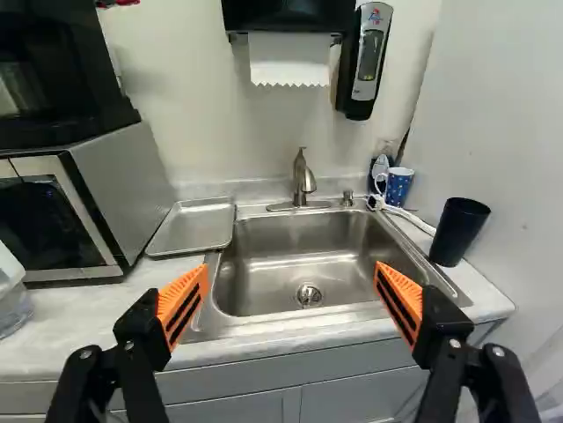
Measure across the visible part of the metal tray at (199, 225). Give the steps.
Real size ≈ 23.3 cm
Opposite edges: (159, 230), (233, 222)
Size in the image = √((233 - 159)² + (230 - 222)²) = 74 px
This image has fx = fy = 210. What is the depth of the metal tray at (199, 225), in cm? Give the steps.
Depth = focal length × real size / size in the image = 210 × 23.3 / 74 = 66.1 cm
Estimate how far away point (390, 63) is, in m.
0.70
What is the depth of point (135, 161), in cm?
56.8
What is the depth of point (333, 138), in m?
0.82
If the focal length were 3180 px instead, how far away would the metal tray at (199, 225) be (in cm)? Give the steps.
Depth = focal length × real size / size in the image = 3180 × 23.3 / 74 = 1001.3 cm
